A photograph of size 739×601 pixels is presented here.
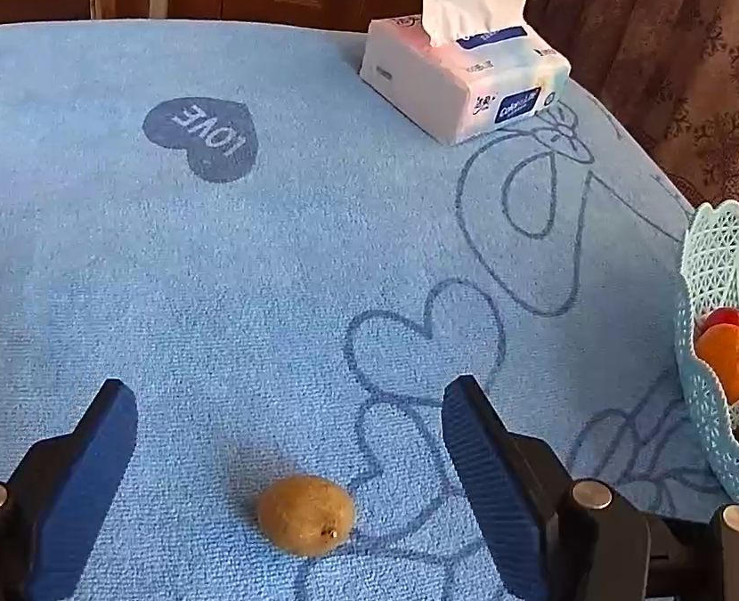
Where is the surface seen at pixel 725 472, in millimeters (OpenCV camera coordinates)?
(150, 74, 186)

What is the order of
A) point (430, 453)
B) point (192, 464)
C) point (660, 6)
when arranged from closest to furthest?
point (192, 464) < point (430, 453) < point (660, 6)

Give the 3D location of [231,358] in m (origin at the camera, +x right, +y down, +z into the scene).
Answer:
(-0.050, 0.022, 0.197)

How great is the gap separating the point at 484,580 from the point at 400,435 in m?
0.062

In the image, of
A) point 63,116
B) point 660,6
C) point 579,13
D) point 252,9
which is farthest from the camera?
point 252,9

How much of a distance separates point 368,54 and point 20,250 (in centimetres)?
25.1

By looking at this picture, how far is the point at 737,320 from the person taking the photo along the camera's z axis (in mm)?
247

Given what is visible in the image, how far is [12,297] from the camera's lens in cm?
18.2

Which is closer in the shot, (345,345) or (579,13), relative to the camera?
(345,345)

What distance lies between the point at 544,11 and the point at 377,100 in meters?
0.761

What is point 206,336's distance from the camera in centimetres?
20.0

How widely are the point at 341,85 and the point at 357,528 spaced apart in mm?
276

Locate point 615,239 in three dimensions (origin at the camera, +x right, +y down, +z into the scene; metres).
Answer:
(0.148, -0.032, 0.304)

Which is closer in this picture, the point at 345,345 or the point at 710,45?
the point at 345,345

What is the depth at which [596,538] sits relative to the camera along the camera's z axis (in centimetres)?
7.1

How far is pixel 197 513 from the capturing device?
160 mm

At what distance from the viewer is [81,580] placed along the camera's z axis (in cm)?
13.5

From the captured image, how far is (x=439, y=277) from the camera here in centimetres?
24.8

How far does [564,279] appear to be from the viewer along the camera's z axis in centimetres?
27.0

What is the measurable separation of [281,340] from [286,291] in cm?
2.4

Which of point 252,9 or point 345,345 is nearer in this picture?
point 345,345

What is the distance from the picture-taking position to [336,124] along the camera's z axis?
309 millimetres

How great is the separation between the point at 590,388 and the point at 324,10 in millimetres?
1122
